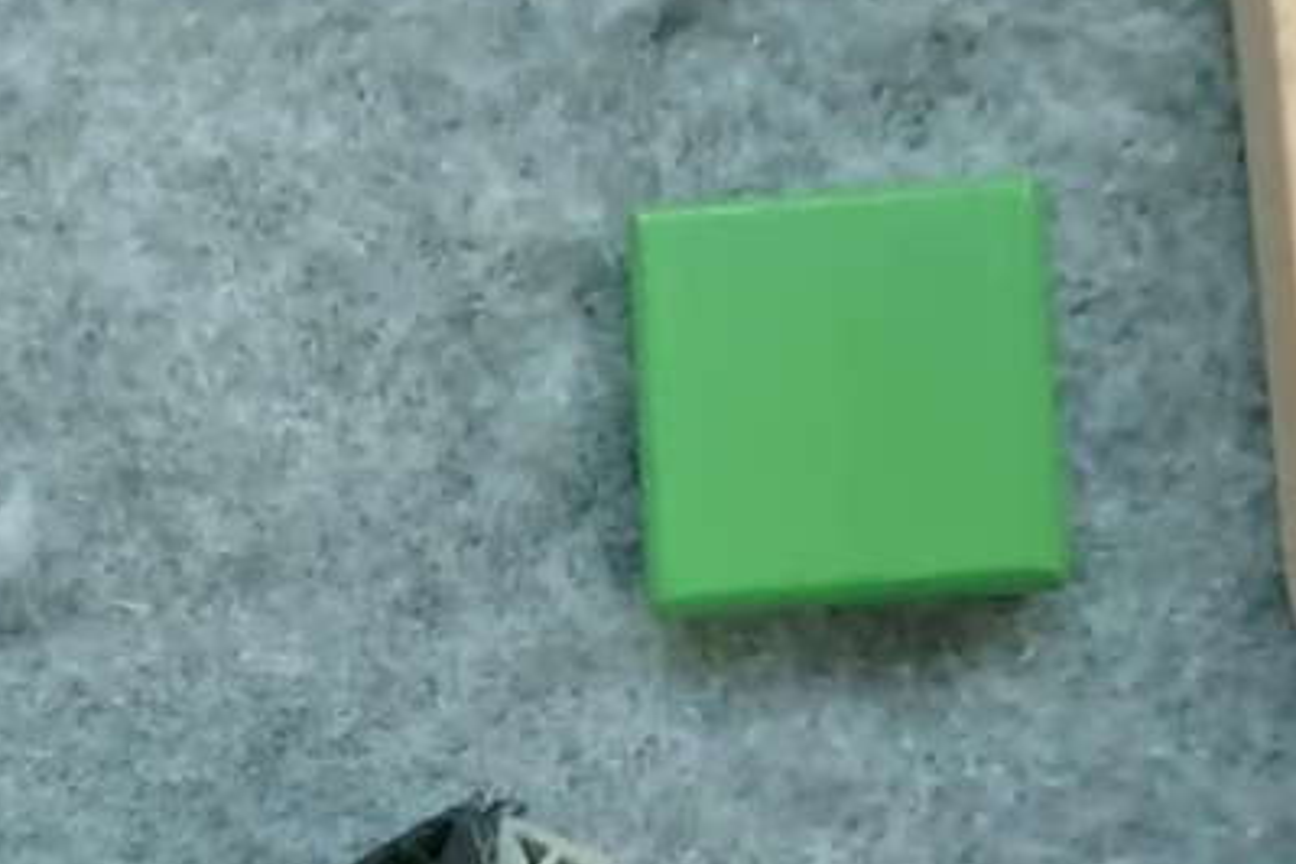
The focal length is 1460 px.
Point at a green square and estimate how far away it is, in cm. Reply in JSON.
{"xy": [849, 420], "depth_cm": 12.2}
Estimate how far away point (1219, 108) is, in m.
0.129
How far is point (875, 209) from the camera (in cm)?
12.3
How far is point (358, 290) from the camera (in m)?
0.137
